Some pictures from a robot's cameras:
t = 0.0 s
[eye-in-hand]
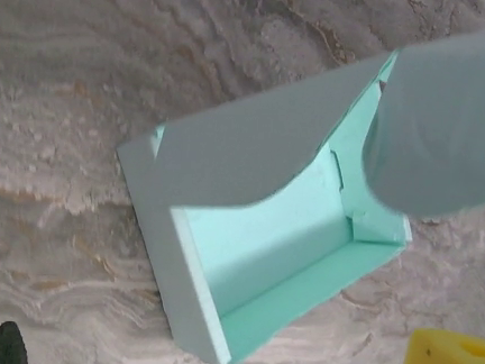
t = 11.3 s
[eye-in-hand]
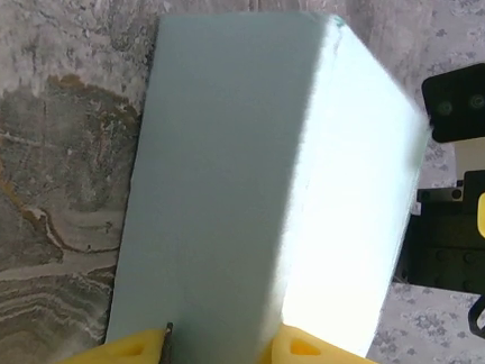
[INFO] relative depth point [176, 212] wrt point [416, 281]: -18 centimetres
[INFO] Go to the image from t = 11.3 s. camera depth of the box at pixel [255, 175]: 8 centimetres
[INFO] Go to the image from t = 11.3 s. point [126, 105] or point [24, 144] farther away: point [126, 105]
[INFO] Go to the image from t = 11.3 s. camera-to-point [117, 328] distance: 10 centimetres
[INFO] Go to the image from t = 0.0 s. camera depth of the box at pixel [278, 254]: 26 centimetres
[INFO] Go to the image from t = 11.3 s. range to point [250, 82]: 8 centimetres
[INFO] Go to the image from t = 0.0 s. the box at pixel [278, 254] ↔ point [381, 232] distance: 7 centimetres
